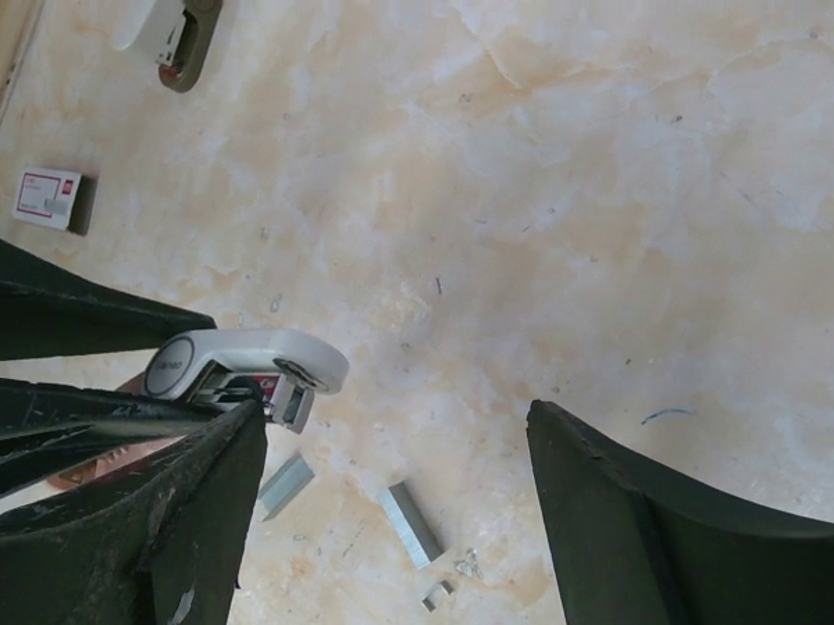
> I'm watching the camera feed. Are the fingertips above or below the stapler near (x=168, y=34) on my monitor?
below
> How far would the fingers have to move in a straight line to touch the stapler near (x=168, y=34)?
272 millimetres
